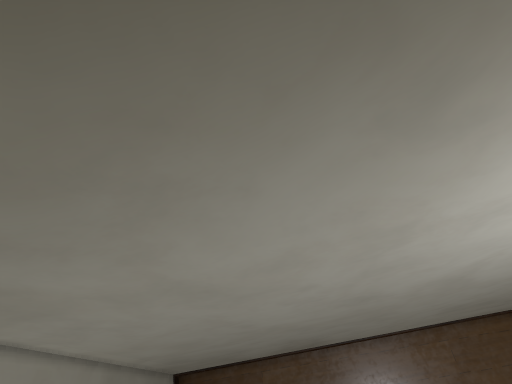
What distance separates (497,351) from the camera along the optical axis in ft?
7.003

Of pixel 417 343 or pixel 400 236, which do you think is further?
pixel 417 343

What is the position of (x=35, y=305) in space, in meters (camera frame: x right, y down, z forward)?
(-0.473, 0.244, 0.736)

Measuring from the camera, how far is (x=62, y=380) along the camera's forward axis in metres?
1.173

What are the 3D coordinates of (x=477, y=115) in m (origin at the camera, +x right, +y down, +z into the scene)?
(0.272, -0.094, 0.421)

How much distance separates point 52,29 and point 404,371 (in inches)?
98.46

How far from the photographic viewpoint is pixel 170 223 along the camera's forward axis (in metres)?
0.527

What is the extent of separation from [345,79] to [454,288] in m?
1.273

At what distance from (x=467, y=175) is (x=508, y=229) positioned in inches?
15.25

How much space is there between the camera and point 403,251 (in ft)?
2.711

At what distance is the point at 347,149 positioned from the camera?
0.437 meters

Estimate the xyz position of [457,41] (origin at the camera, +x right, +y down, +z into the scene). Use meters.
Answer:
(0.188, -0.141, 0.320)

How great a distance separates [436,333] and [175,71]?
2510mm

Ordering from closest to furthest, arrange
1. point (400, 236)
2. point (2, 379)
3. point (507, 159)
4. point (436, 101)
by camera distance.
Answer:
point (436, 101) < point (507, 159) < point (400, 236) < point (2, 379)

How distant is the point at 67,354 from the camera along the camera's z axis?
1201mm

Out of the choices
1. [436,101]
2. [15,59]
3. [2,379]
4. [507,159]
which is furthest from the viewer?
[2,379]

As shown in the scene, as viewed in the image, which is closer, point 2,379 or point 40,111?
point 40,111

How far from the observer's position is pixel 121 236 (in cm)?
53.7

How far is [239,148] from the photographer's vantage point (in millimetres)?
401

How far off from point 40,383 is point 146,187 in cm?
102.6

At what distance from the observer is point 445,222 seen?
0.708 metres

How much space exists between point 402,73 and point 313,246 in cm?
42.9

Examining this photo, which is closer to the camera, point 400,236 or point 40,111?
point 40,111
